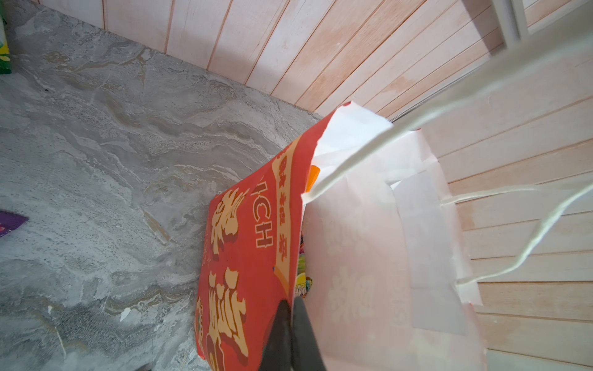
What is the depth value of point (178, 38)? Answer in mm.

341 mm

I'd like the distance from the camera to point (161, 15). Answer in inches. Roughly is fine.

12 in

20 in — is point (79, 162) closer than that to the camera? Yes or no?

Yes

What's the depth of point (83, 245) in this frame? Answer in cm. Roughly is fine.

23 cm

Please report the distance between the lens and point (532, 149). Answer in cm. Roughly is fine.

46 cm

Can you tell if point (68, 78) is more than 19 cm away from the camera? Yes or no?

Yes

